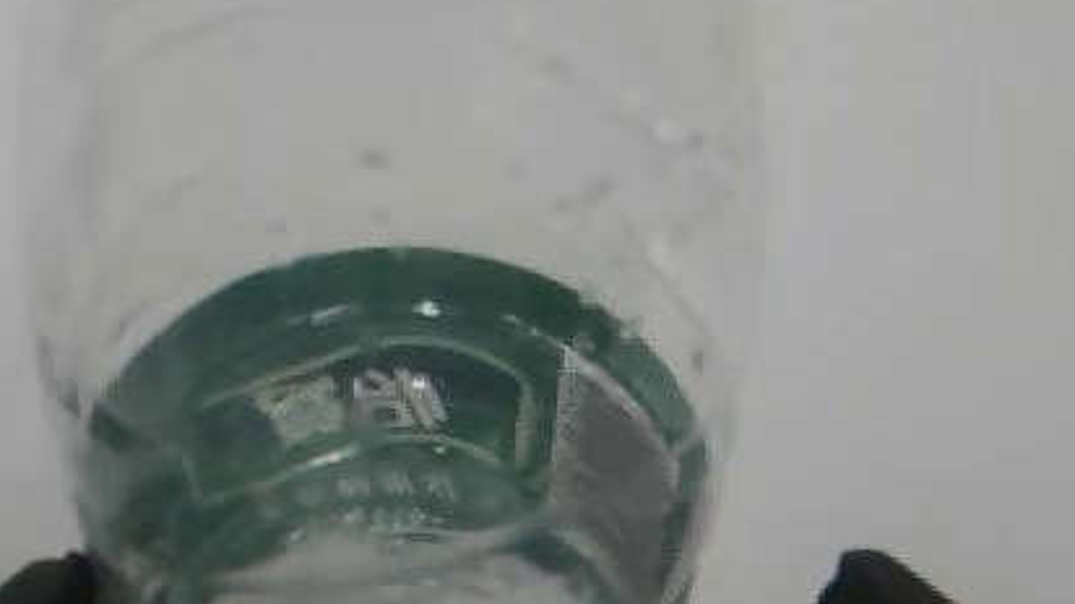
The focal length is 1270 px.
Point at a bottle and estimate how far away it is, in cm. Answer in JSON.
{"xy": [391, 167], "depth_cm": 28.5}
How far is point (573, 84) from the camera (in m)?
0.310
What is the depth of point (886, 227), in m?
0.273
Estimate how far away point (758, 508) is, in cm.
21.7
